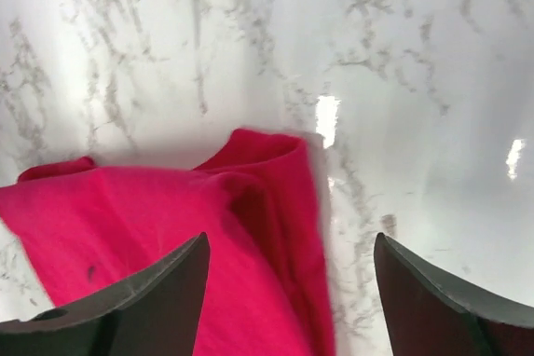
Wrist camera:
Question: What's the approach-axis offset to the crimson cloth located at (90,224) from the fingertips?
(a) 56 mm (b) 80 mm
Answer: (a)

Question: Which side would I find the crimson cloth on relative to my fingers, left or right?
(a) right (b) left
Answer: (b)

